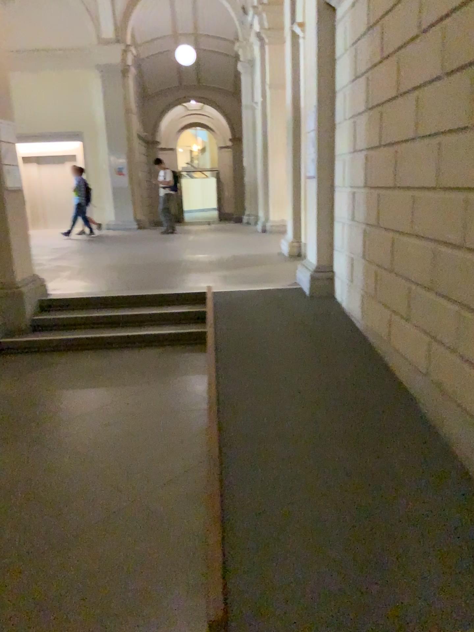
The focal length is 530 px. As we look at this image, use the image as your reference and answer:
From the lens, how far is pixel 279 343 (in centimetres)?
423

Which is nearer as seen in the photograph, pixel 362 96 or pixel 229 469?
pixel 229 469

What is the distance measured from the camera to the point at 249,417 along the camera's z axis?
3.18m

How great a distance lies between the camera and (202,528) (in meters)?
2.38

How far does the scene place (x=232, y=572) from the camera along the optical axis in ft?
6.77

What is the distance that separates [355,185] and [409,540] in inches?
115

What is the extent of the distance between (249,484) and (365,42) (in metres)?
3.28

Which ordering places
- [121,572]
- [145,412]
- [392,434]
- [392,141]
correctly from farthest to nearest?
[145,412] > [392,141] > [392,434] > [121,572]

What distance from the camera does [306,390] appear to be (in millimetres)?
3467

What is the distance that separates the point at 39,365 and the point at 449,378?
345 centimetres

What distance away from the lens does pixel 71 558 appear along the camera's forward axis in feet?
7.38

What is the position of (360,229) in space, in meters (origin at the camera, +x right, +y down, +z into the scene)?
(1.00, -0.64, 4.22)

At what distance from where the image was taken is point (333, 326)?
14.9 feet

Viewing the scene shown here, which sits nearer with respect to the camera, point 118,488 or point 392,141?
point 118,488

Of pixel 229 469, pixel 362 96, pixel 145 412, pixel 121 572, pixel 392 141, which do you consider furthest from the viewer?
pixel 362 96

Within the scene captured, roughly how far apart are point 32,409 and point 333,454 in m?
2.18

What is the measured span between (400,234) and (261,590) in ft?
7.43

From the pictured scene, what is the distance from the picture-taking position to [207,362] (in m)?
3.73

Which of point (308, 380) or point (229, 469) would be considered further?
point (308, 380)

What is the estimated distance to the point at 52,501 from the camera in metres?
2.66

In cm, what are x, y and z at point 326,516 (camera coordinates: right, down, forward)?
(40, 92, 235)

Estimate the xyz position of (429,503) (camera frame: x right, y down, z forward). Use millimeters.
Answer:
(881, 885, 2398)

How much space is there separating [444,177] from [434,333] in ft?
2.72
